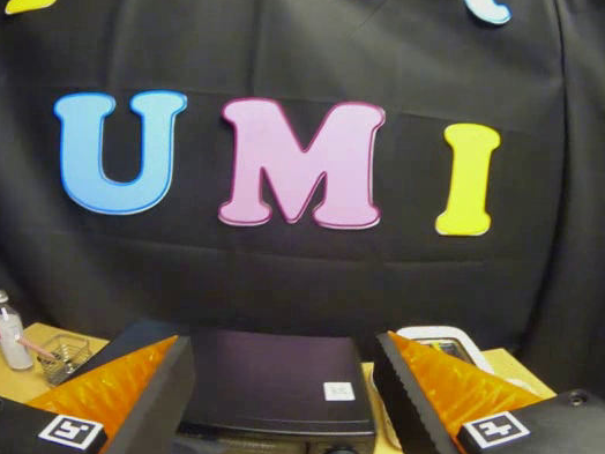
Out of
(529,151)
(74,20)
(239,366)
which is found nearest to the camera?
(239,366)

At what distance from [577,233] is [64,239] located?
1.33 metres

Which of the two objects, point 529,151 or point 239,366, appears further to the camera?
point 529,151

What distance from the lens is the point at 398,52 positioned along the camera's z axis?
2.550 ft

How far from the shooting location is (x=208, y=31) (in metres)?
0.72

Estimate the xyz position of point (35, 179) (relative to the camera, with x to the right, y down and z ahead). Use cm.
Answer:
(-63.3, -11.0, 73.1)

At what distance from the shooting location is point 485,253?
874mm

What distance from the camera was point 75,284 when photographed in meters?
0.78

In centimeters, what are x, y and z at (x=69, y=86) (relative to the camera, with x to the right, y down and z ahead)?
(-54.8, -36.5, 70.7)

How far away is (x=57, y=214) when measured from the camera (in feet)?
2.47

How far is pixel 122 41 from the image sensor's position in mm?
703

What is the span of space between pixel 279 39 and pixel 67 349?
0.92 metres

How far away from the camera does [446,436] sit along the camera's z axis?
76 millimetres

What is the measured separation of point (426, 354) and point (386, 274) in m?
0.74

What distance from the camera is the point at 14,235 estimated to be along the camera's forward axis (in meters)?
0.73

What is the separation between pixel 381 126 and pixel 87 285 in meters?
0.80

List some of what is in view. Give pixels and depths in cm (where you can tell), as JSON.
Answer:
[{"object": "black boxy toaster oven", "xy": [273, 425], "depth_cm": 30.4}, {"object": "small clear plastic bottle", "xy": [9, 329]}, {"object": "wire basket", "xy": [65, 355]}]

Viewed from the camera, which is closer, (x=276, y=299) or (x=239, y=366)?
(x=239, y=366)
